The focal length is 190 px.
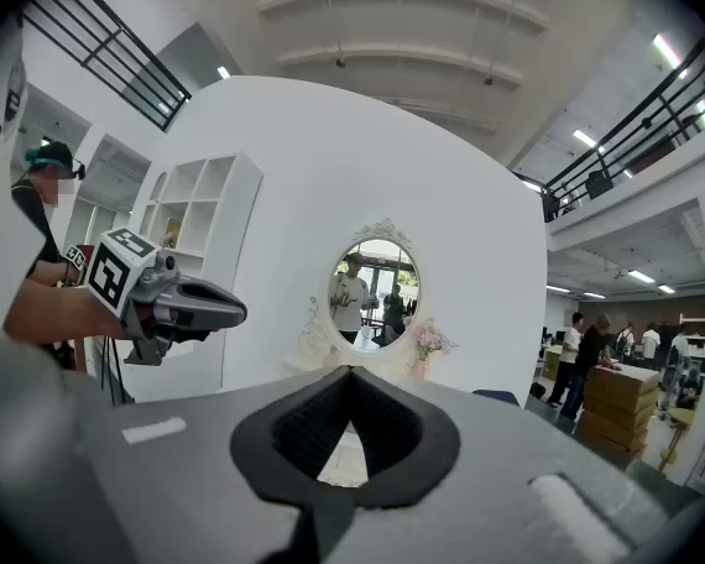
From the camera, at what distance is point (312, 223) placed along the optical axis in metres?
0.983

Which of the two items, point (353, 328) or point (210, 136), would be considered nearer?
point (353, 328)

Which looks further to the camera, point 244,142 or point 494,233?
point 244,142

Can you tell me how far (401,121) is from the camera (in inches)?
38.77

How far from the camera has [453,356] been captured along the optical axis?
845 mm

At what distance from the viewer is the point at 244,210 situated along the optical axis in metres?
1.006

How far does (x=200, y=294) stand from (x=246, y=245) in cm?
96.0

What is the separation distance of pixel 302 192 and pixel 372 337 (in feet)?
2.947

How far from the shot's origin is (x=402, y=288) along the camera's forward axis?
3.021 feet

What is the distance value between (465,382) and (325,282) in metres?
0.909

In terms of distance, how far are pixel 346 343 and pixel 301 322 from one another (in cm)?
26.4

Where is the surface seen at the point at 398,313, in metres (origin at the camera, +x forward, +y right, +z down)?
(0.918, 0.233, 0.159)

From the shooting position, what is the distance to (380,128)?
0.988 metres

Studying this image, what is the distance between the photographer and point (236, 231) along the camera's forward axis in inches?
38.82

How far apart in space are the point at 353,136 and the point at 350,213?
55.2cm

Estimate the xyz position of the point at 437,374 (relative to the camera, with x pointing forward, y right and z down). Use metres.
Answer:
(0.845, 0.426, 0.466)

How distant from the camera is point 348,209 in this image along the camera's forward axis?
3.144 feet

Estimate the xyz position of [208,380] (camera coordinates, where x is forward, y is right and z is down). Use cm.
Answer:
(89.8, -87.5, 60.5)

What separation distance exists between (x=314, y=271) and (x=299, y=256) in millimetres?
120

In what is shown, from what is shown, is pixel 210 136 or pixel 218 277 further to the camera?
pixel 210 136

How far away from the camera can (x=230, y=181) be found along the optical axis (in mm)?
837
